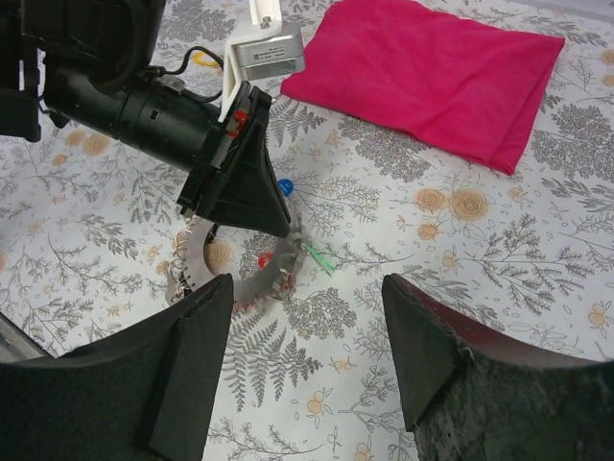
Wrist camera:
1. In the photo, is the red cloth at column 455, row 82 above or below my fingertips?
above
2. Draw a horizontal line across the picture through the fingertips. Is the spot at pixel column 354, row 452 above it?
no
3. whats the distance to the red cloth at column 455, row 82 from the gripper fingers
41.2 cm
